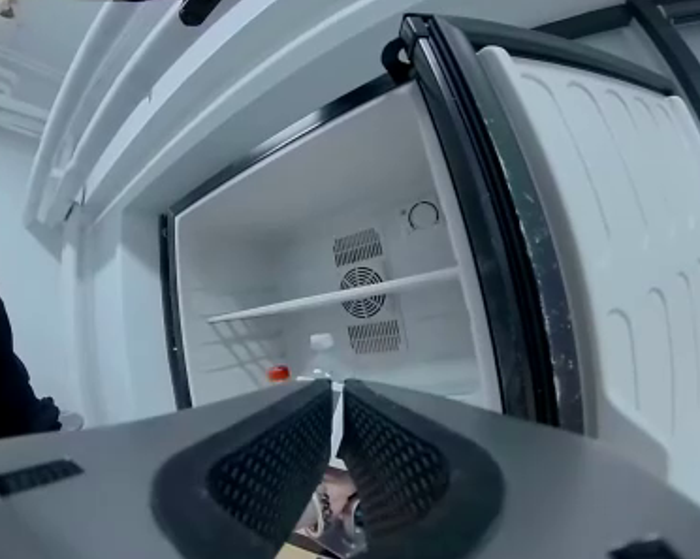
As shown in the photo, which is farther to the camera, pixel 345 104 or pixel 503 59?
pixel 345 104

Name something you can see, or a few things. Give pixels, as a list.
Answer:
- open door [623,260]

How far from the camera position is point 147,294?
1.461 meters

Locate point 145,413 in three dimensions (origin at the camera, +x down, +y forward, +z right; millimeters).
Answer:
(773, 1323, -1117)

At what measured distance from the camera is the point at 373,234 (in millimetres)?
440

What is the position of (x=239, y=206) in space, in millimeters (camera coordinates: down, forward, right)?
(-97, 360, -149)

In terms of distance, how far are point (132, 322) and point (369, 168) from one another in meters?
1.658

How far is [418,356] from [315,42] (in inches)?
37.04

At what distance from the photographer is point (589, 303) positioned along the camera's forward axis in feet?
0.420

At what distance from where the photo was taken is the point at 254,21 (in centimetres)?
70.2

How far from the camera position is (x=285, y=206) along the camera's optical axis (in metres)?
0.387

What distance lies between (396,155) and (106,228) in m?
2.085

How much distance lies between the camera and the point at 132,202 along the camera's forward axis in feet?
4.349

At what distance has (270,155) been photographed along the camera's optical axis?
10.81 inches

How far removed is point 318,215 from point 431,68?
31.3 centimetres

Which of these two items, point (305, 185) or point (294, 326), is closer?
point (305, 185)

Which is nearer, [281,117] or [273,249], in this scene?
[273,249]

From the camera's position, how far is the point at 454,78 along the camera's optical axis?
0.140 meters
